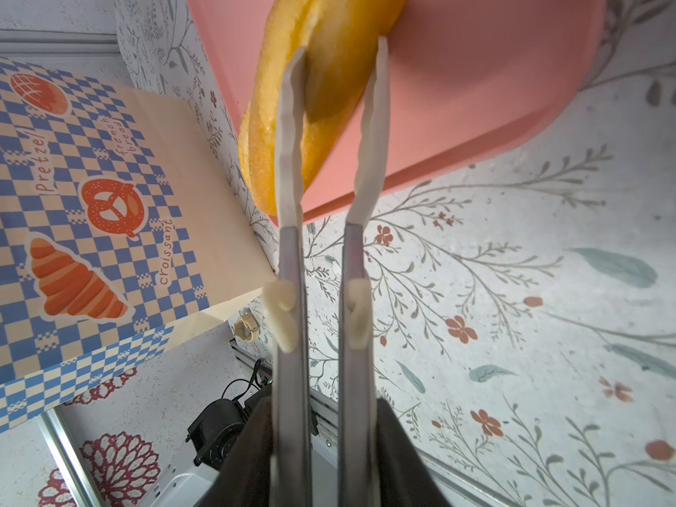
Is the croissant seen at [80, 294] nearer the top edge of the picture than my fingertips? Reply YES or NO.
YES.
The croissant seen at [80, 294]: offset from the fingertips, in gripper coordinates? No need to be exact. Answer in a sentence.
In the end effector's own frame, reaching the croissant seen at [80, 294] takes a move of 19 cm to the left, 4 cm down and 12 cm forward.
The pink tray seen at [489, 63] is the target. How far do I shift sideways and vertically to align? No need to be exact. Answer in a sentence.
Jog 7 cm to the right and 10 cm up.
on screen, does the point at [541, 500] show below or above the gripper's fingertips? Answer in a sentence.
In the image, the point at [541, 500] is below the gripper's fingertips.
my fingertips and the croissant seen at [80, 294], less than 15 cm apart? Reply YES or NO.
NO
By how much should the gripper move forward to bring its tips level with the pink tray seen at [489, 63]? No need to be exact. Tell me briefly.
8 cm from the fingertips.
